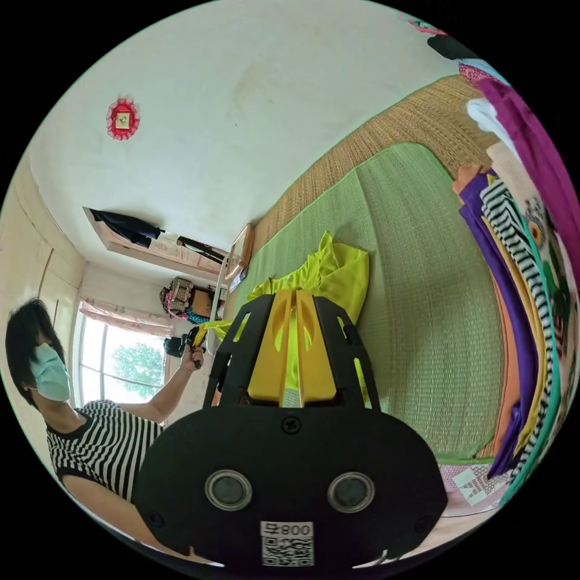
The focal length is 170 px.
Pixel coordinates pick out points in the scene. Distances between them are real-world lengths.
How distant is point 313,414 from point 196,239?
1856 mm

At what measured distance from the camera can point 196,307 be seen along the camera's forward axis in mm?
2722

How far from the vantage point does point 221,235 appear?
4.715 ft

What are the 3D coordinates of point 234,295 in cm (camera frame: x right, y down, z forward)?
(-45.6, -1.0, 130.2)

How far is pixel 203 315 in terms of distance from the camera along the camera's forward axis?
2.77 meters

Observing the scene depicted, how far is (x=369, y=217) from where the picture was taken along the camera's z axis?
409mm

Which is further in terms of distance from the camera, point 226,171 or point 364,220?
point 226,171

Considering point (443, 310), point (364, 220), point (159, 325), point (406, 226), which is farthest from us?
point (159, 325)

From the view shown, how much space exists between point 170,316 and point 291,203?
3.19 m

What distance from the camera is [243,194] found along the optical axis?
994 millimetres

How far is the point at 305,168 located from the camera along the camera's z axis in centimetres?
79.1

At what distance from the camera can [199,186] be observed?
35.27 inches

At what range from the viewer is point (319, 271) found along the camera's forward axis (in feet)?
1.62

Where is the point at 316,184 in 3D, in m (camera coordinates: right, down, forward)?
(0.116, -0.522, 0.690)

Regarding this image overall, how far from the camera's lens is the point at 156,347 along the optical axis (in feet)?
9.38

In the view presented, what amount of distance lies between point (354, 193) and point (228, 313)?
47.46 inches

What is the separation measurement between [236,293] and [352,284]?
3.396 ft

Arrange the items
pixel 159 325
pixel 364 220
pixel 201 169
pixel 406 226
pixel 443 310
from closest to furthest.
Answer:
1. pixel 443 310
2. pixel 406 226
3. pixel 364 220
4. pixel 201 169
5. pixel 159 325

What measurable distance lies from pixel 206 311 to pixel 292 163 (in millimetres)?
2758

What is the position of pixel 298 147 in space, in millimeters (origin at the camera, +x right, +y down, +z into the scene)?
(37, -763, 674)

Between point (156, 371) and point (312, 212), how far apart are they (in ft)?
13.79

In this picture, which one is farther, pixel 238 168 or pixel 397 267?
pixel 238 168
